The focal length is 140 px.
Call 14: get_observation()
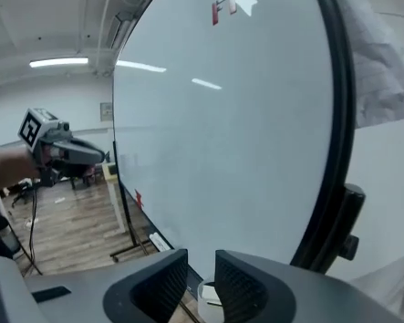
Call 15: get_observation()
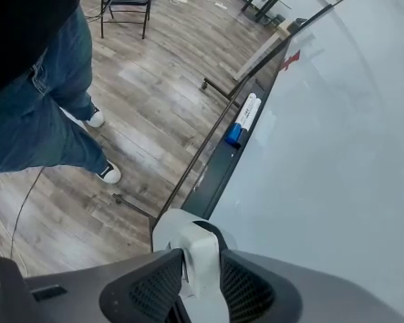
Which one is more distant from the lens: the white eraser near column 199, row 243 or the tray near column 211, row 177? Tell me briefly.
Farther: the tray
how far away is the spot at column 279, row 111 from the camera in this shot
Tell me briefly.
0.237 metres, roughly.
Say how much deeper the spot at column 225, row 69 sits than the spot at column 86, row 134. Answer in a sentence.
The spot at column 225, row 69 is farther by 0.963 metres.
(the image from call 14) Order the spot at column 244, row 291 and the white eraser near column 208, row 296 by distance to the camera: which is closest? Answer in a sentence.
It looks like the spot at column 244, row 291 is nearer.
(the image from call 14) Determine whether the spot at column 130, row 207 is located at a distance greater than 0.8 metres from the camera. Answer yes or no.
yes
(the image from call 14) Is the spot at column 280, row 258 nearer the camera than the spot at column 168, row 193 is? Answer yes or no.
yes
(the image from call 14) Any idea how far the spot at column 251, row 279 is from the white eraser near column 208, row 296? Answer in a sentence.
My estimate is 0.171 metres.
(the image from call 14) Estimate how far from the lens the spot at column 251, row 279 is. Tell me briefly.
Looks like 0.062 metres.
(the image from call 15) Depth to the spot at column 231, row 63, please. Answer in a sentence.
It's about 1.555 metres away.
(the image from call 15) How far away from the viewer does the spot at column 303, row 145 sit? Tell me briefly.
Somewhere near 0.141 metres.
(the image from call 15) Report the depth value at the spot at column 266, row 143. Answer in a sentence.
Its depth is about 0.212 metres.
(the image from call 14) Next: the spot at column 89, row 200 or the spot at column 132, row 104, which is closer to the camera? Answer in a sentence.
I'd say the spot at column 132, row 104.
